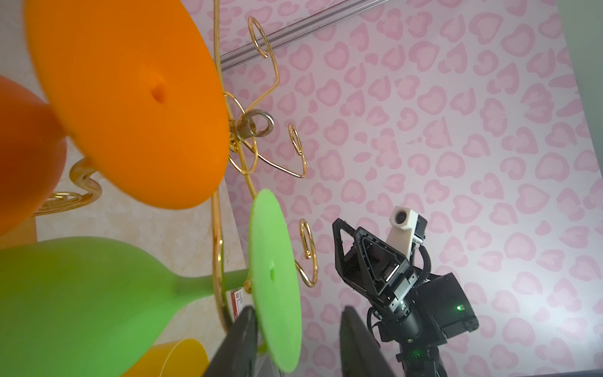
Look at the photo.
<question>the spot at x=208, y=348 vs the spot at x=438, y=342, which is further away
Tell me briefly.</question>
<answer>The spot at x=208, y=348, I'd say.</answer>
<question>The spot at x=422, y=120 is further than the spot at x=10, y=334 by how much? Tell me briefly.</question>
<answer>About 60.1 centimeters.</answer>
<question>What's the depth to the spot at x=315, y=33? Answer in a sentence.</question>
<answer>I'd estimate 74.1 centimeters.</answer>
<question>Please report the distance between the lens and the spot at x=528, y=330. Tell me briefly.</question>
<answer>About 71.2 centimeters from the camera.</answer>
